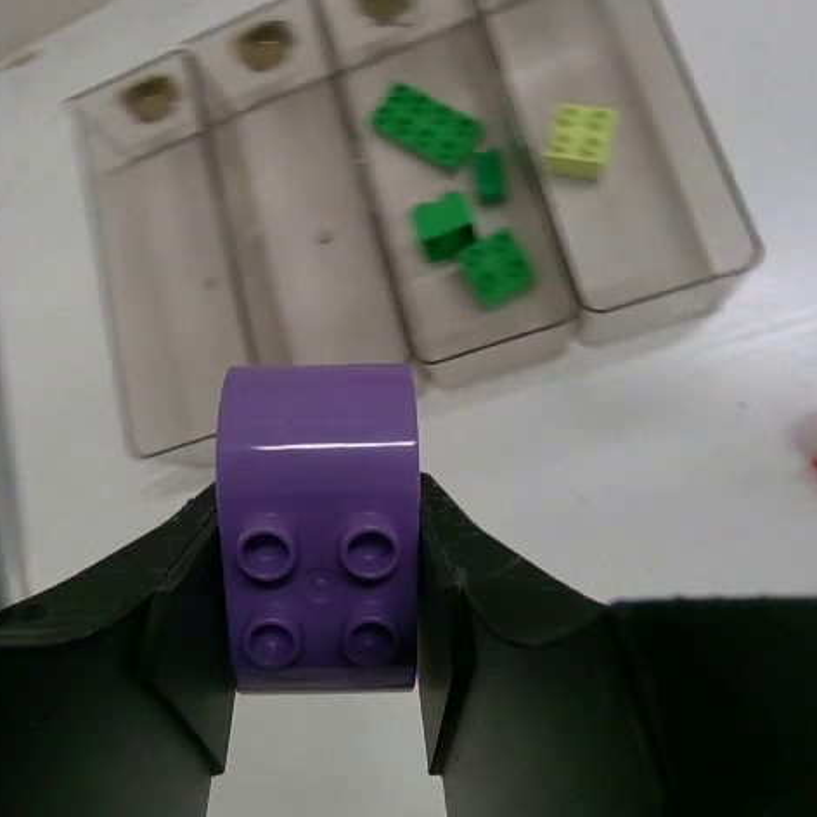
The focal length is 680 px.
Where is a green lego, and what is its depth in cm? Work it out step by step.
Pixel: (423, 125)
Edges: (379, 103), (472, 151)
Size in pixels = √((472 − 379)² + (151 − 103)²) = 105 px
True size ≈ 6.3 cm
Depth = focal length × true size / size in pixels = 680 × 6.3 / 105 = 40.8 cm
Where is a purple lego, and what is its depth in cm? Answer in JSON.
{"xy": [319, 469], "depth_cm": 10.5}
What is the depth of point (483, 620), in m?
0.068
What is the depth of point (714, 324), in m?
0.342
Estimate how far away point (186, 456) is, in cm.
36.8
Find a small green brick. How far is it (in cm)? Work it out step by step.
Pixel: (495, 263)
Edges: (483, 239), (513, 299)
Size in pixels = √((513 − 483)² + (299 − 239)²) = 67 px
True size ≈ 3.6 cm
Depth = focal length × true size / size in pixels = 680 × 3.6 / 67 = 36.5 cm
